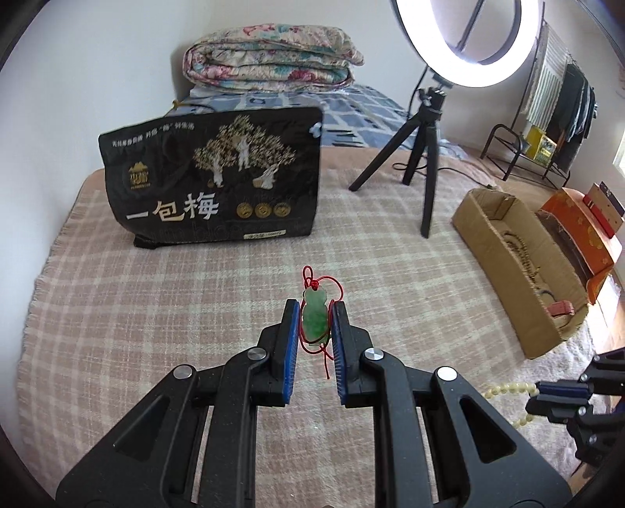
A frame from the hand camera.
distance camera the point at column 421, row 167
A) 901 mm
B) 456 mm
B) 456 mm
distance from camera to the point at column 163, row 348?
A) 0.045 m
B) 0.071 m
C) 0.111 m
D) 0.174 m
D) 0.174 m
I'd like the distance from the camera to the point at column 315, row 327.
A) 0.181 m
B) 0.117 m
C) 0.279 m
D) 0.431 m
B) 0.117 m
